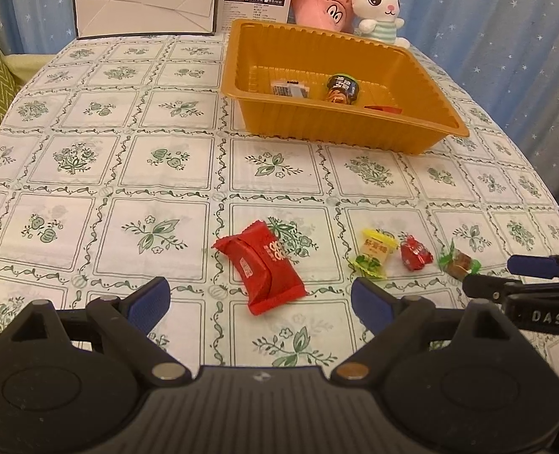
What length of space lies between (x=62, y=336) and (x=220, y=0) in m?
0.566

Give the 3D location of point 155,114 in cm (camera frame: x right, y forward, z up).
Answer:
(-13.5, 31.0, 12.3)

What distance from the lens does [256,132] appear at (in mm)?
308

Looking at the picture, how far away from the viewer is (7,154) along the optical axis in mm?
235

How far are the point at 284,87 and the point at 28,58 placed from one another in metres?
1.012

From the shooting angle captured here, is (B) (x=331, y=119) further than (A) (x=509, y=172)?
No

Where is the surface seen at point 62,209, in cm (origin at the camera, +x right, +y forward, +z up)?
(-18.1, 21.7, 1.2)

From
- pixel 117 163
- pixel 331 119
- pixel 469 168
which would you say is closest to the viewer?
pixel 117 163

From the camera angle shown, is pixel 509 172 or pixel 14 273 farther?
pixel 509 172

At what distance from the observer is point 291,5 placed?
0.488 meters

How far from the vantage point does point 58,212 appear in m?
0.214

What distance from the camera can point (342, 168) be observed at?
0.997 ft

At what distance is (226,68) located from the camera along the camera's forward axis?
27.0 centimetres

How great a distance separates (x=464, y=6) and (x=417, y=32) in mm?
176

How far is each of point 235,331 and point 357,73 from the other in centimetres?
39.7

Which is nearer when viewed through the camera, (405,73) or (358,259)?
(358,259)

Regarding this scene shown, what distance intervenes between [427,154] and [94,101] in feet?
1.354

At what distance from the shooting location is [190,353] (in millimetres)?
178

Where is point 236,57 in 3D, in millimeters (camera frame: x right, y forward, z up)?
(-42, 287, 174)

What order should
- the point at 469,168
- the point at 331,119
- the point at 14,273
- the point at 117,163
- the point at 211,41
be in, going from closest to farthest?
1. the point at 14,273
2. the point at 117,163
3. the point at 331,119
4. the point at 469,168
5. the point at 211,41

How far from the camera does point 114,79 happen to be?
0.336m

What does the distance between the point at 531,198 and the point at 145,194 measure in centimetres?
49.3

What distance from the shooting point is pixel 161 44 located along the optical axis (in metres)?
0.424
